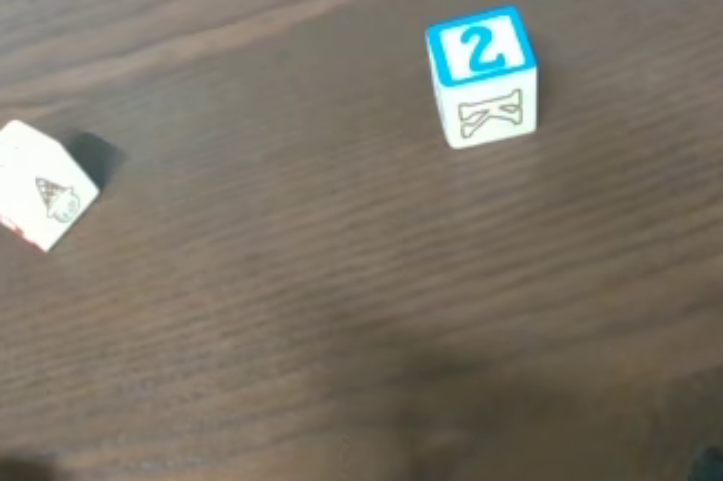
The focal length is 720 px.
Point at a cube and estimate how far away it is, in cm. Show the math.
Pixel: (481, 54)
Opposite edges: (471, 16), (498, 138)
Span in pixels = √((498 - 471)² + (138 - 16)²) = 125 px
Physical span ≈ 4.0 cm
Depth = focal length × physical span / span in pixels = 720 × 4.0 / 125 = 23.0 cm
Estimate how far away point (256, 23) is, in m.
0.30
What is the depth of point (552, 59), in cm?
25.3
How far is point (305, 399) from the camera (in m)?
0.21
